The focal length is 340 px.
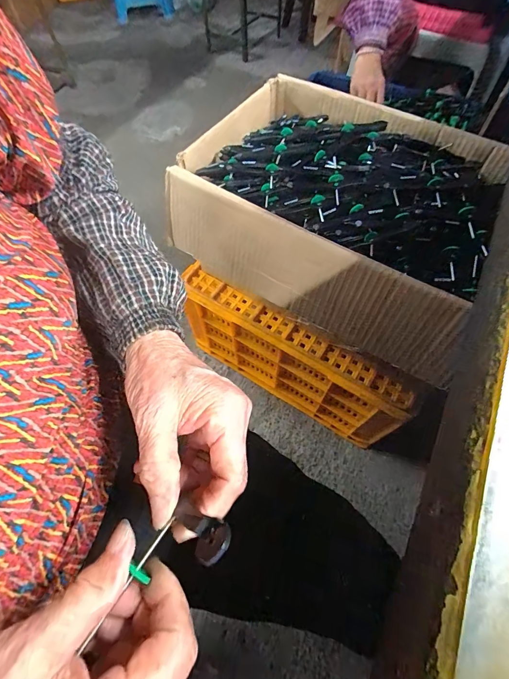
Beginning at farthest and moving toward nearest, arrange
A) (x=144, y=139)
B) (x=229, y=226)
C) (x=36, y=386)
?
(x=144, y=139) → (x=229, y=226) → (x=36, y=386)

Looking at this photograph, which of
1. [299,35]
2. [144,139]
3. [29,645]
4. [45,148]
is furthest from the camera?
[299,35]

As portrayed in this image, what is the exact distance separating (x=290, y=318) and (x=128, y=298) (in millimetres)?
398

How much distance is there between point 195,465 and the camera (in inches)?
8.61

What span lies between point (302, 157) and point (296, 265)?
0.146m

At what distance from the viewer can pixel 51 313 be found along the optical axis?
19.1 centimetres

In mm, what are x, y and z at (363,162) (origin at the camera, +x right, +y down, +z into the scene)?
(138, -225, 416)

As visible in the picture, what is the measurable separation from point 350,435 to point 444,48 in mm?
1025

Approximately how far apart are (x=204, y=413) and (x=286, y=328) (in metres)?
0.428

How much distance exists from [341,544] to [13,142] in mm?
435

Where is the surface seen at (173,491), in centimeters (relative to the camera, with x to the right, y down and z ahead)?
(-4.4, 8.3, 18.8)

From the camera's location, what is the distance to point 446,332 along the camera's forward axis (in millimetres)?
361

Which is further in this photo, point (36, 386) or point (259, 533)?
point (259, 533)

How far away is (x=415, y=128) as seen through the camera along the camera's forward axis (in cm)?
46.3

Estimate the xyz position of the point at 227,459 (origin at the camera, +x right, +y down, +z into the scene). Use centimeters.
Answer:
(-1.5, 6.5, 18.6)

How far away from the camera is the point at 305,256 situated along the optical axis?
0.394 meters

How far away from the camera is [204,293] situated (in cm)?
64.6

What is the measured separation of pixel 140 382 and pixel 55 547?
0.370 feet

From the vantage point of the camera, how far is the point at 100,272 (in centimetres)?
25.2

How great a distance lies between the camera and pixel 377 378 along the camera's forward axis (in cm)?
56.6

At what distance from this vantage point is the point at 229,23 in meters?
1.835

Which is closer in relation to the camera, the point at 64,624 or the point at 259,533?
the point at 64,624

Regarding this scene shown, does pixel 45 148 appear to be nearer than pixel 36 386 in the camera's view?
No
